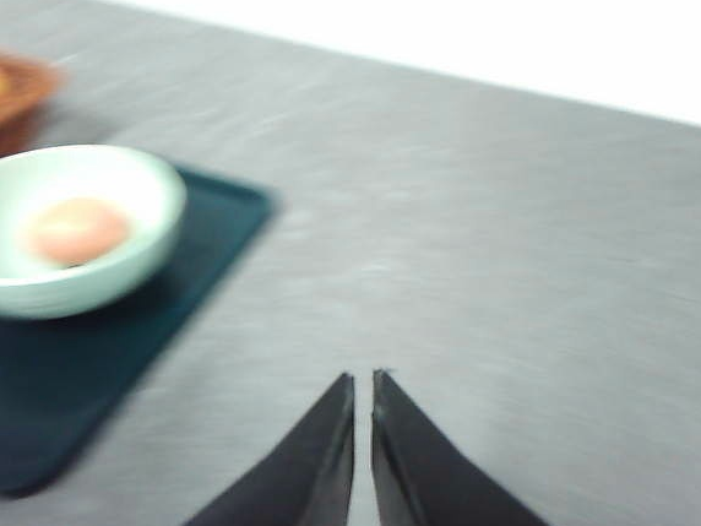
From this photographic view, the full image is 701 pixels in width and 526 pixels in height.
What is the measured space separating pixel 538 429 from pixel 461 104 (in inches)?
16.40

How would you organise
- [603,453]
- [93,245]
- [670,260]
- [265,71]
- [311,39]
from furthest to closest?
1. [311,39]
2. [265,71]
3. [670,260]
4. [93,245]
5. [603,453]

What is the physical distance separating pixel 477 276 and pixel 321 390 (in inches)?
6.07

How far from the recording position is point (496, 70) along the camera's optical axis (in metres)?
0.664

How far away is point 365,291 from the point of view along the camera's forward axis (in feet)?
1.271

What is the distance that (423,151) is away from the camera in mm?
541

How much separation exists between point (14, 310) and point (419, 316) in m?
0.237

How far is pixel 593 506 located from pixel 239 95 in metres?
0.504

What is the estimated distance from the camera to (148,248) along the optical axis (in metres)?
0.329

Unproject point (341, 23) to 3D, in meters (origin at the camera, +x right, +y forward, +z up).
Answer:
(-0.011, 0.690, 0.298)

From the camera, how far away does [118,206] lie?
380 mm

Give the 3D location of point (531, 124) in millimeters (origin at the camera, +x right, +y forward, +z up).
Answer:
(198, 603, 152)

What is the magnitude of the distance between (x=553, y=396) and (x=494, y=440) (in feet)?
0.173

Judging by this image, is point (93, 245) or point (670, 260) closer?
point (93, 245)

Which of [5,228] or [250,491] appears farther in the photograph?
[5,228]

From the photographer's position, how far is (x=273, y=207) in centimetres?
45.2

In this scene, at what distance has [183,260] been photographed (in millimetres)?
390

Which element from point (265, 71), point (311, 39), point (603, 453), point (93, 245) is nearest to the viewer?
point (603, 453)

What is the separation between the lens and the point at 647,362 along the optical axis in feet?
1.176

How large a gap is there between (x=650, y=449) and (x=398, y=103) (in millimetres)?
432

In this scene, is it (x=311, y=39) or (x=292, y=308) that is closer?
(x=292, y=308)

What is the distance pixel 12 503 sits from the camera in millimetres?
261

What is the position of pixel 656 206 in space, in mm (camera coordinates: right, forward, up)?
(278, 501, 51)
